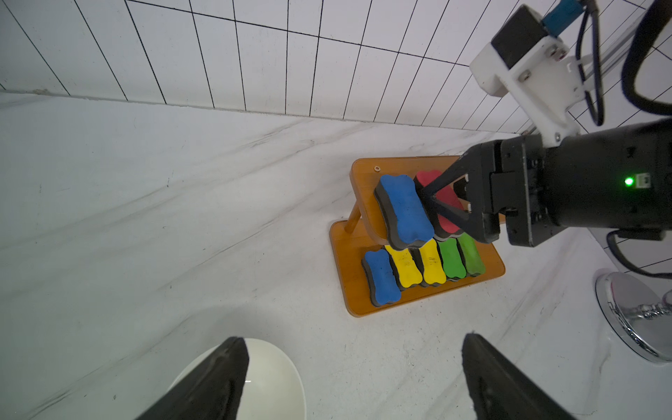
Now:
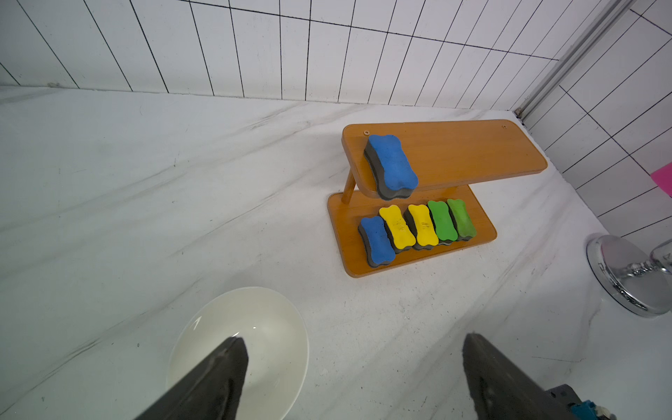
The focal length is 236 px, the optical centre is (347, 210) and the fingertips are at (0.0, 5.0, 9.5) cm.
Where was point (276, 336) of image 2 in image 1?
[269, 388]
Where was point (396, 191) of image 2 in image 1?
[410, 243]
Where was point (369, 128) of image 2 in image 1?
[380, 163]
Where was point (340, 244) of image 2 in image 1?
[342, 278]
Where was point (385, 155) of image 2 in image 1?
[398, 200]
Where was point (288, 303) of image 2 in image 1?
[285, 358]
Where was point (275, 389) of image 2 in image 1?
out of view
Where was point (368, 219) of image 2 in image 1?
[373, 253]
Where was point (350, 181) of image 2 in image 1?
[355, 212]
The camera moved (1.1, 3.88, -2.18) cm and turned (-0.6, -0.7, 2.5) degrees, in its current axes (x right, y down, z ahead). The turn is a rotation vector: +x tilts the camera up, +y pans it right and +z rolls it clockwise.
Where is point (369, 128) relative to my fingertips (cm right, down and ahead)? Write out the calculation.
Match in image 1: (380, 163)
Lens distortion: small, but non-square pixels can throw off triangulation
Depth ≈ 28.4 cm
Right of the camera ≈ 2.6 cm
Down from the camera ≈ -9.3 cm
From the fingertips = (right, down, depth) - fingertips = (2.6, -9.3, 28.4) - (0.0, 5.0, 9.5) = (2.6, -14.3, 18.9) cm
Between the fingers? no
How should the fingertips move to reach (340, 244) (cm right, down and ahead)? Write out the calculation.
Match in image 1: (342, 278)
Lens distortion: small
Without the rotation = (342, 278) rotated by (0.6, 0.7, -2.5) degrees = (348, 275)
Parallax in y = 275 - 244 = 31 px
Pixels from centre = 275 - 210 = 65 px
Depth = (focal length × move down - pixels from centre × move ahead) / parallax = (236 × 3.88 - 65 × (-2.18)) / 31 = (915.68 - (-141.7)) / 31 = 1057.38 / 31 = 34.1 cm
Right of the camera ≈ -1.0 cm
Down from the camera ≈ 4.5 cm
From the fingertips = (right, down, depth) - fingertips = (-1.0, 4.5, 34.1) - (0.0, 5.0, 9.5) = (-1.0, -0.5, 24.6) cm
Between the fingers? no
